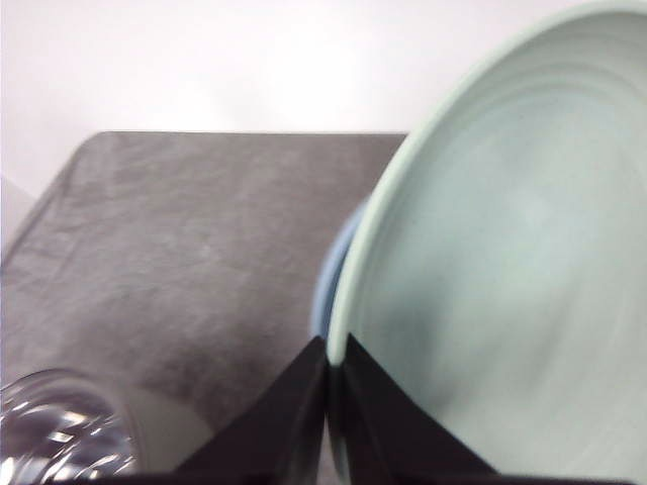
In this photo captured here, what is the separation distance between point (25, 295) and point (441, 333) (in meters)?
0.735

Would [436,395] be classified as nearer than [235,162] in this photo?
Yes

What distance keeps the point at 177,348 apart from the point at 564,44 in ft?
1.641

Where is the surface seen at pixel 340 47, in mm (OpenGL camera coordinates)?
(9, 213, -505)

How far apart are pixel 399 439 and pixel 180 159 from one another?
722mm

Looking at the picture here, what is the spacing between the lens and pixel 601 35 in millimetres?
133

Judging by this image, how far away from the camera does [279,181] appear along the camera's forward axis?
24.24 inches

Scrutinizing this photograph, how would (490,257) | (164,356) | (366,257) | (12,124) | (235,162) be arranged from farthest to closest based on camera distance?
(12,124)
(235,162)
(164,356)
(490,257)
(366,257)

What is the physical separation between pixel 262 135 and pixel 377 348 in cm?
59.3

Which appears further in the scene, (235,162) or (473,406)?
(235,162)

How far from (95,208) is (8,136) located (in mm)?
532

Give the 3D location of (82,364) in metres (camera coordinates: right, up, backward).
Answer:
(-0.311, -0.153, -0.571)

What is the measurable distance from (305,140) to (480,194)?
1.693 ft

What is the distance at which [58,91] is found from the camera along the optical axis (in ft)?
2.671

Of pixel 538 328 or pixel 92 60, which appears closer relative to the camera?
pixel 538 328

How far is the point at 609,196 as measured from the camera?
169mm

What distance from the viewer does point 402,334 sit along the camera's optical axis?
0.142 meters

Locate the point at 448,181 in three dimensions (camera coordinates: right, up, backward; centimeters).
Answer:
(3.5, 1.8, -13.8)

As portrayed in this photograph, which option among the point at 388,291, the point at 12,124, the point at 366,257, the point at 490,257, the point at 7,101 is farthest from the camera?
the point at 12,124

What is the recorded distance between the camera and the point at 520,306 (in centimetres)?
16.7

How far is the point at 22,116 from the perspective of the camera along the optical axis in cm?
95.7

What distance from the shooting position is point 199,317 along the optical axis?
1.776 ft

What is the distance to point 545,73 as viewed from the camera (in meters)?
0.136
